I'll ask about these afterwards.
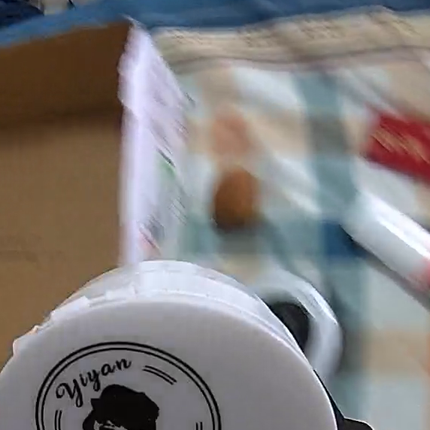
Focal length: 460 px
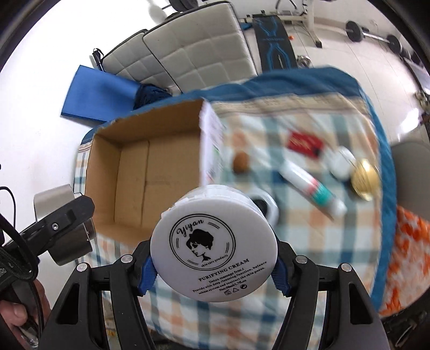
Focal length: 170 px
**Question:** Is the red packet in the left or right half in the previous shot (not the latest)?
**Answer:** right

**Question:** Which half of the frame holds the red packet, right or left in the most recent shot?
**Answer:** right

